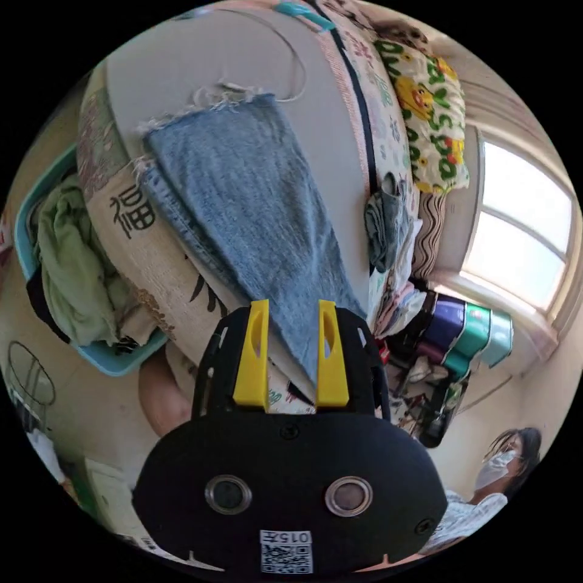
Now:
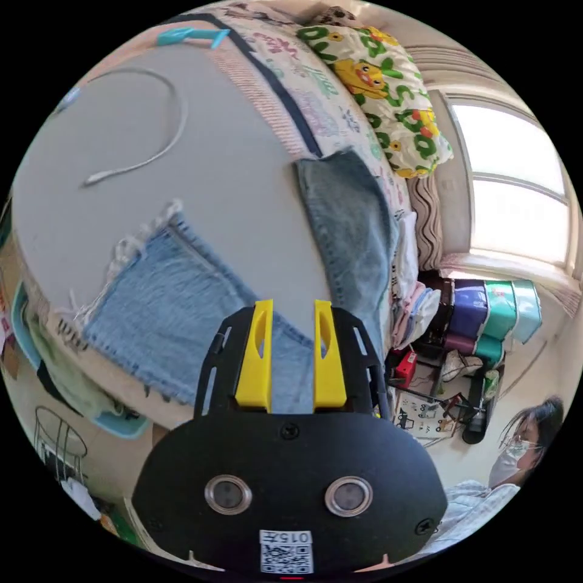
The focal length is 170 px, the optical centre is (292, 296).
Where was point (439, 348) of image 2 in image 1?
[411, 352]
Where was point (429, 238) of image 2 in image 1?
[425, 250]
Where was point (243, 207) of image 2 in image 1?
[325, 167]
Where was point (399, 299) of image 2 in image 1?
[391, 290]
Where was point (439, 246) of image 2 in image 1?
[433, 259]
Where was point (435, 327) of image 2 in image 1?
[412, 330]
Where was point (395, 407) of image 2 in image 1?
hidden
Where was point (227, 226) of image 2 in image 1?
[314, 176]
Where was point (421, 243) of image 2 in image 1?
[417, 252]
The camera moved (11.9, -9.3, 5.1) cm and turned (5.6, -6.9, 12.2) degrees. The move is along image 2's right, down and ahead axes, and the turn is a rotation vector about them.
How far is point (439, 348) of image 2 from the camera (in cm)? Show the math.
Match in image 1: (411, 352)
Lens distortion: too large to triangulate
Depth: about 127.4 cm
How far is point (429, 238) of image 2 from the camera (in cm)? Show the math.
Match in image 1: (425, 250)
Lens distortion: too large to triangulate
Depth: about 107.2 cm
